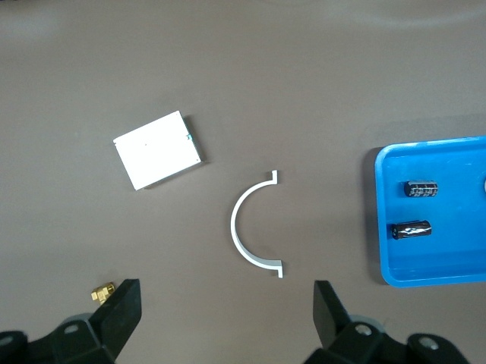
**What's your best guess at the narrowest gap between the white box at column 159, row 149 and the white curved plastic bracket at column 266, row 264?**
around 9.6 centimeters

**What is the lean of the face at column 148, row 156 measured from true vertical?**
around 89 degrees

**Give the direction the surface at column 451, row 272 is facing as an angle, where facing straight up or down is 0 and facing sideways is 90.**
around 64 degrees

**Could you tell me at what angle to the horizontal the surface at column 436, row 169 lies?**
around 0 degrees

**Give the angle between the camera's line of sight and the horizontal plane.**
around 87 degrees

